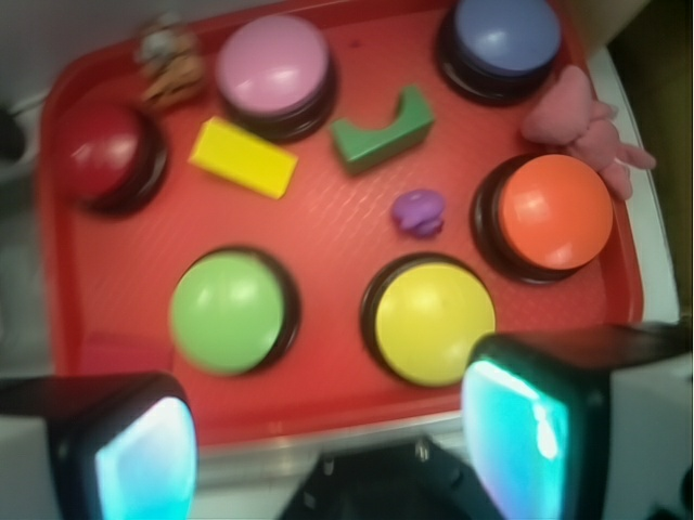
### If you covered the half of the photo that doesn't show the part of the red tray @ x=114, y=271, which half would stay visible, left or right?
Left

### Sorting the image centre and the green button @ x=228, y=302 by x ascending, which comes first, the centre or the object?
The object

